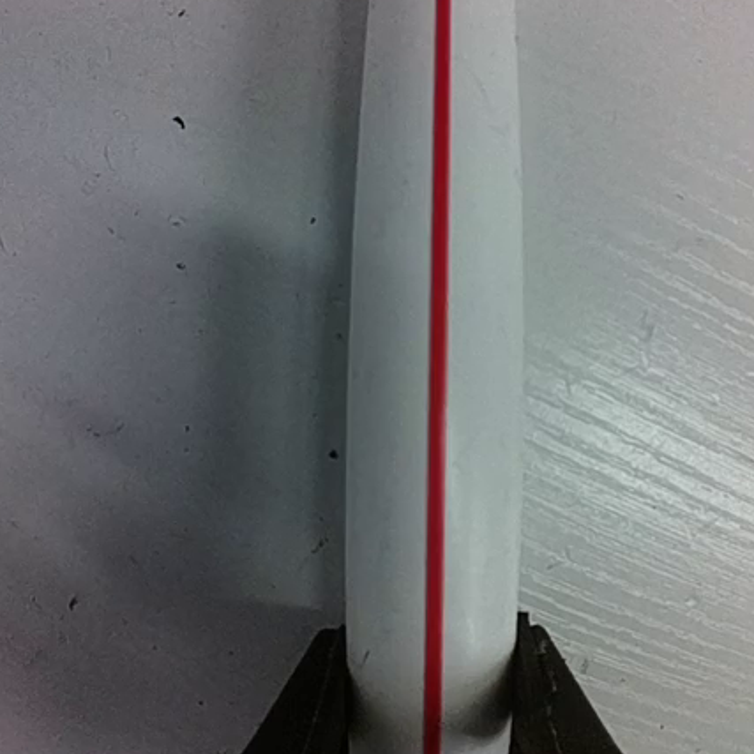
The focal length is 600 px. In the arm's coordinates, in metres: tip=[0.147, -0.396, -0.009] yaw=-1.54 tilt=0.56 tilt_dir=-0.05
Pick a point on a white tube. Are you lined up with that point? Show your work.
White tube: pixel (399, 373)
Spot straight below the gripper: (438, 646)
Error right in the picture ≈ -0.007 m
Error up in the picture ≈ 0.046 m
Picture right, in the arm's axes = (cos(yaw), sin(yaw)) = (cos(-1.54), sin(-1.54)) = (0.031, -1.000)
Picture up, in the arm's axes = (-sin(yaw), cos(yaw)) = (1.000, 0.031)
Move = error right * picture right + error up * picture up = -0.007 * (0.031, -1.000) + 0.046 * (1.000, 0.031) = (0.046, 0.008) m
Goal = tip + move = (0.147, -0.396) + (0.046, 0.008) = (0.193, -0.388) m
Length of the move = sqrt(0.046^2 + 0.008^2) = 0.047 m
Lined up (within 0.02 m)? 0.047 >= 0.02, so no
